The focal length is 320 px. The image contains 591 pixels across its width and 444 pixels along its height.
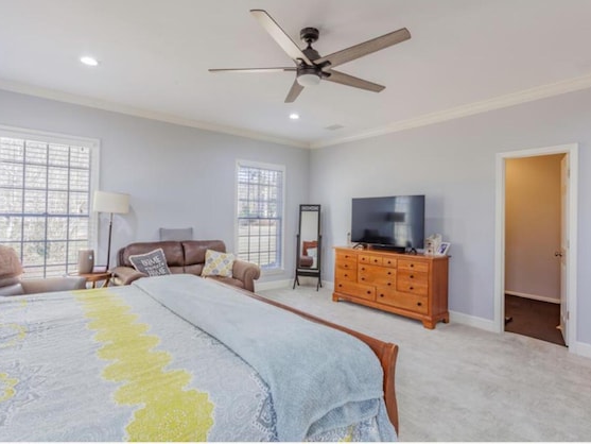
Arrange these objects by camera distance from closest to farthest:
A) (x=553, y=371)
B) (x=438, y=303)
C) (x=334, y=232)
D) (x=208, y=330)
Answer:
(x=208, y=330) → (x=553, y=371) → (x=438, y=303) → (x=334, y=232)

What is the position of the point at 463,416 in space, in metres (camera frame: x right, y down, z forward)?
(1.15, 1.33, 2.20)

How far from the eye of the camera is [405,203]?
4.51 m

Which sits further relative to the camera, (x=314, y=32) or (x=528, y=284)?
(x=528, y=284)

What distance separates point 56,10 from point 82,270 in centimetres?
266

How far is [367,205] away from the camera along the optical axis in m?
5.01

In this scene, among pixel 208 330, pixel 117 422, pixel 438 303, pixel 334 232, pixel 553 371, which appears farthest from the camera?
pixel 334 232

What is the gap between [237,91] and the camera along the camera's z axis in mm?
3826

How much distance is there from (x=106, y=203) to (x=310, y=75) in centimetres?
295

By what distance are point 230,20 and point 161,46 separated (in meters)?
0.78

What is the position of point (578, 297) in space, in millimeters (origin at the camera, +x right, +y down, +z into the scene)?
(2930, 783, 3291)

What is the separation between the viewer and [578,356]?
3189 millimetres

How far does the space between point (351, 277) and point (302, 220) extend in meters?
1.76

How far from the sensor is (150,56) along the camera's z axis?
3035mm

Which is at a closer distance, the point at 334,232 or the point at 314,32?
the point at 314,32

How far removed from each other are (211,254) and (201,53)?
8.90ft

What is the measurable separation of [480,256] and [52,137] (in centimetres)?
553

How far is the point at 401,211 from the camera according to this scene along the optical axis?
455cm

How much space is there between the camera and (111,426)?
0.92m

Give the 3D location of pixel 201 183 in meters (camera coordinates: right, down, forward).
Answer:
(-1.51, -0.62, 5.22)

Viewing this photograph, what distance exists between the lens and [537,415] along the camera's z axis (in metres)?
2.20

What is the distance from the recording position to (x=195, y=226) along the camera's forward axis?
518 centimetres
